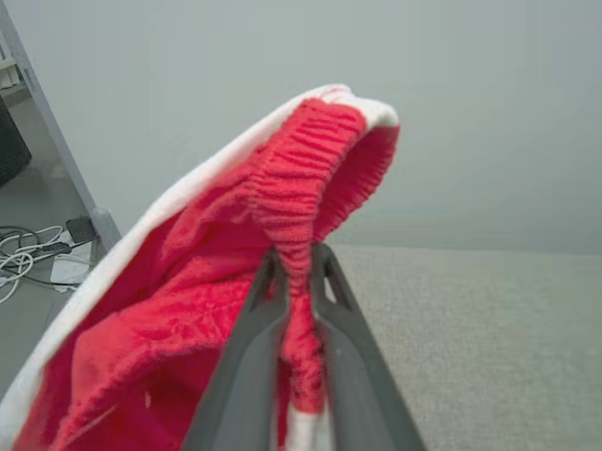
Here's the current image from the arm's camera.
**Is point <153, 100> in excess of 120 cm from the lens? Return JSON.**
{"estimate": false}

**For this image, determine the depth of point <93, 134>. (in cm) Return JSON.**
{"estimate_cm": 62.7}

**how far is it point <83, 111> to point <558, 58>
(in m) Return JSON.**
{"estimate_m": 0.687}

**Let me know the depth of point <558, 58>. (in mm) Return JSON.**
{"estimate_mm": 444}

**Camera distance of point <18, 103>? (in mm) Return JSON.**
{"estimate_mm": 2111}

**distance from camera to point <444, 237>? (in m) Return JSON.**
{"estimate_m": 0.620}

